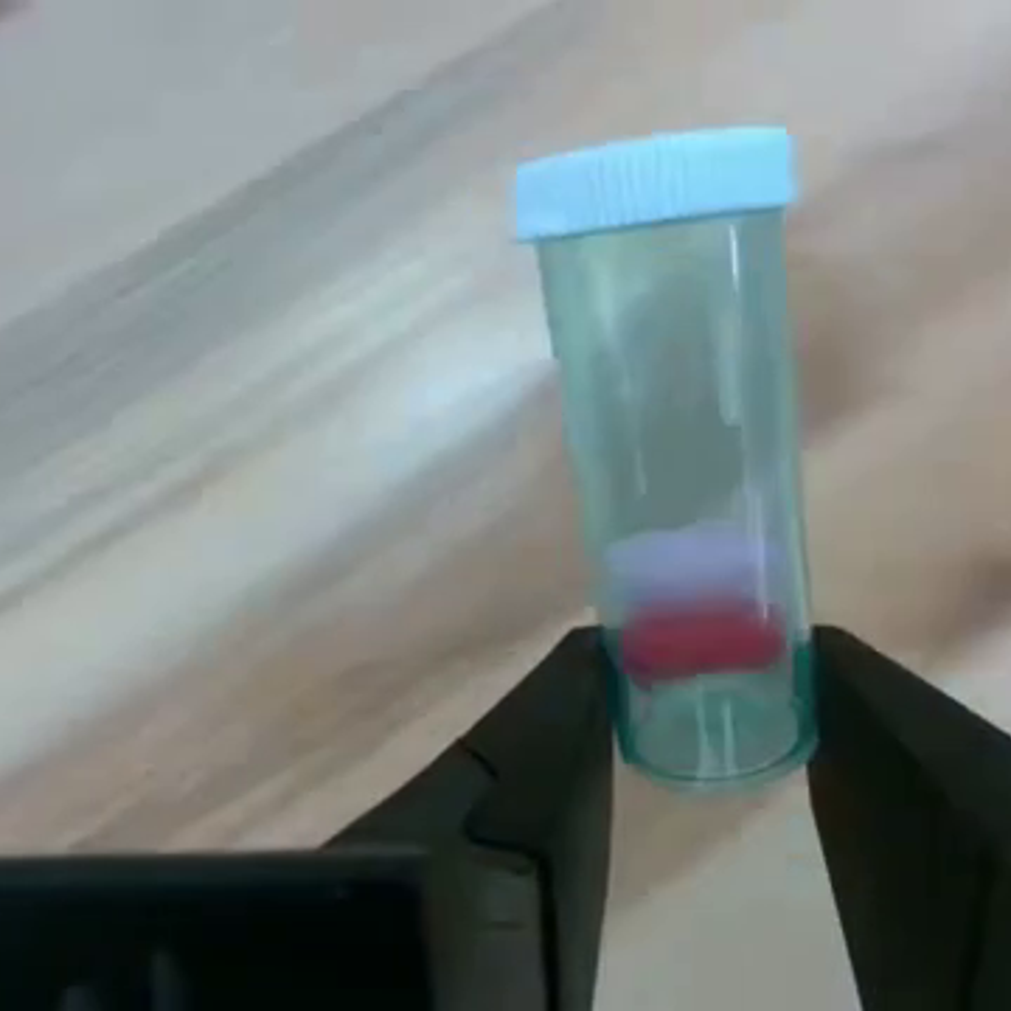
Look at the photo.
Q1. Would recording the width of the green-teal medicine bottle at (678, 453) in place of the width of the white cap at (655, 181) overestimate or underestimate the true width of the white cap at (655, 181)?
A1. overestimate

Q2. Going from the bottom of the image toward the top, which do you get to later: the green-teal medicine bottle at (678, 453) or the white cap at (655, 181)?
A2. the white cap

Q3. Should a rope on the green-teal medicine bottle at (678, 453) be pulled leftwards to centre it in the frame?
A3. yes

Q4. If each were laid down on its own shelf, which would need the longer shelf, the white cap at (655, 181) or the green-teal medicine bottle at (678, 453)?
A4. the green-teal medicine bottle

Q5. In a top-bottom mirrored copy of this photo, which side shows the green-teal medicine bottle at (678, 453), right or left?
A5. right

